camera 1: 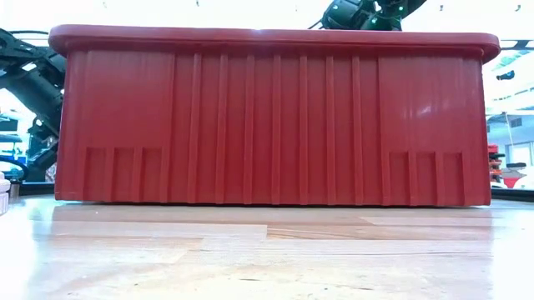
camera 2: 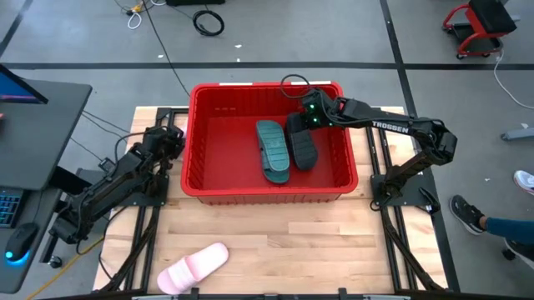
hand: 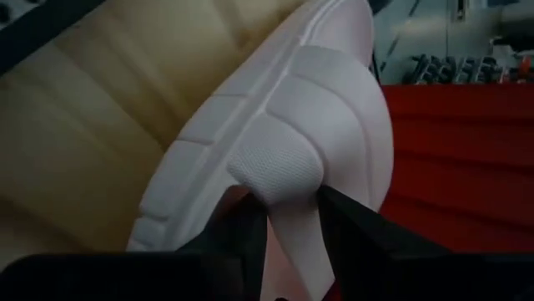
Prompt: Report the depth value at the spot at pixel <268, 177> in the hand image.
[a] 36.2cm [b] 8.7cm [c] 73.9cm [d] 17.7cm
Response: [b]

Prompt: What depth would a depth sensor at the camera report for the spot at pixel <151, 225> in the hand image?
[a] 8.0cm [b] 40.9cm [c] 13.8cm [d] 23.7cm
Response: [a]

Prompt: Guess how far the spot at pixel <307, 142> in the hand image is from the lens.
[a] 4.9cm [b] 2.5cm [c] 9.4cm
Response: [c]

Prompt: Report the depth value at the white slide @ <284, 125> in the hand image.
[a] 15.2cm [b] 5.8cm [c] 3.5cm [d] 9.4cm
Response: [d]

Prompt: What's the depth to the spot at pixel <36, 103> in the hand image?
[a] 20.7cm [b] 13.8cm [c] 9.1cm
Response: [c]

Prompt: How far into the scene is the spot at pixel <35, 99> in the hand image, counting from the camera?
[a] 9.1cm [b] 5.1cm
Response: [a]

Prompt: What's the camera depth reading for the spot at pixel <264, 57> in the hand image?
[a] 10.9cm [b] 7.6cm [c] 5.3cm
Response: [a]

